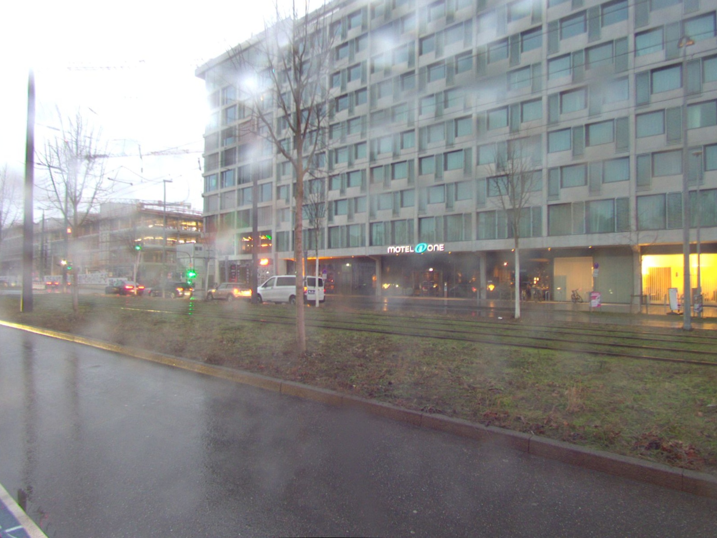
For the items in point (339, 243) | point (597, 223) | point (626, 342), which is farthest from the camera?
point (339, 243)

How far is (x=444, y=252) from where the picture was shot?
4087cm

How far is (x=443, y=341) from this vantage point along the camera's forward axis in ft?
31.2

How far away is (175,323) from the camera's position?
1351 centimetres

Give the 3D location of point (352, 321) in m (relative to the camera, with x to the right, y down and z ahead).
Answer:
(-0.23, 1.62, 14.29)

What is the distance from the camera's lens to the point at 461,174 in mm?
40220

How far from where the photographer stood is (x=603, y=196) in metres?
33.4

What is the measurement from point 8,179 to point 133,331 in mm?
15171

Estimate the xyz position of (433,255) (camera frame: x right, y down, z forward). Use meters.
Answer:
(7.24, -1.31, 43.96)

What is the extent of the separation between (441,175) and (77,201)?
32772 millimetres

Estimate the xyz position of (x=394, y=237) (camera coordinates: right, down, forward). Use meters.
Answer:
(3.53, -3.07, 44.79)

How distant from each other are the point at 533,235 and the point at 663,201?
8532 mm

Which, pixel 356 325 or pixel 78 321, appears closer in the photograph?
pixel 356 325

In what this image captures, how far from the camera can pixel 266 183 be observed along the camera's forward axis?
59430mm

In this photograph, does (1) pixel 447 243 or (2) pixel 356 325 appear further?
(1) pixel 447 243

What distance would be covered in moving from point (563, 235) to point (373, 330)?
2853 centimetres

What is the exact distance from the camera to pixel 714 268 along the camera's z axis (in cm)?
3136

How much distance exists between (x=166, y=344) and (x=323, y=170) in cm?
460

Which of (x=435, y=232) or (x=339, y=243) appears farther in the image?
(x=339, y=243)

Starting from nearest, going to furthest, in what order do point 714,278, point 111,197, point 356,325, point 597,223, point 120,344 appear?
point 120,344
point 356,325
point 111,197
point 597,223
point 714,278

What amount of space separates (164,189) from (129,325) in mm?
22448

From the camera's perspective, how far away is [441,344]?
8.88 meters

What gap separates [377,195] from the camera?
151 feet
